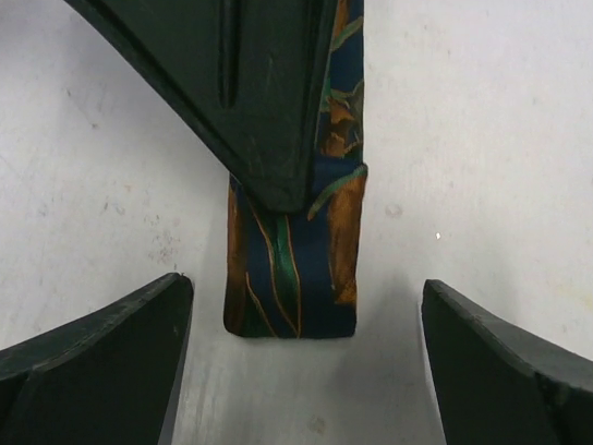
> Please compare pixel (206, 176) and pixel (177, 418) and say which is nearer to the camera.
When pixel (206, 176) and pixel (177, 418) are compared by distance to the camera, the closer is pixel (177, 418).
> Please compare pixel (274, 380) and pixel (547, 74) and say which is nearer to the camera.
When pixel (274, 380) and pixel (547, 74) are compared by distance to the camera, the closer is pixel (274, 380).
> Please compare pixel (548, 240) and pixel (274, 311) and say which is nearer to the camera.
When pixel (548, 240) and pixel (274, 311) are compared by distance to the camera, the closer is pixel (274, 311).
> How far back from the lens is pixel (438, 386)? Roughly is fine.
The depth of pixel (438, 386) is 12cm.
